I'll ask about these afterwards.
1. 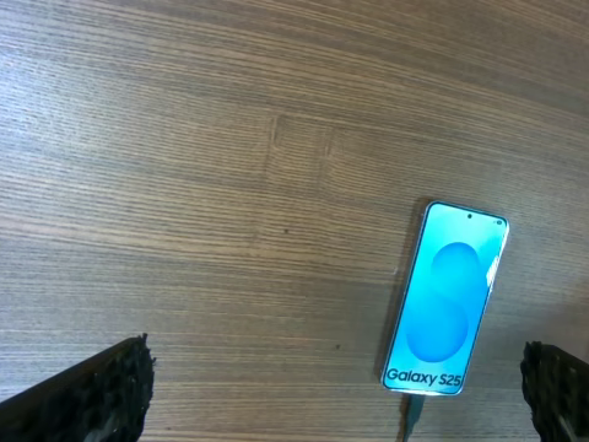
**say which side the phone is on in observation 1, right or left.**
right

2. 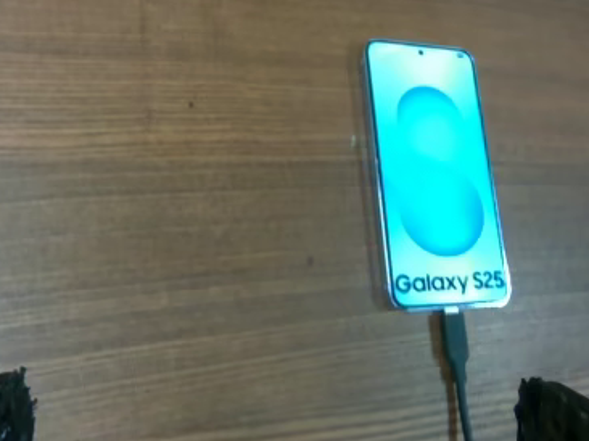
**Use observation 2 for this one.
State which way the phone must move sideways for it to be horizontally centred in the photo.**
left

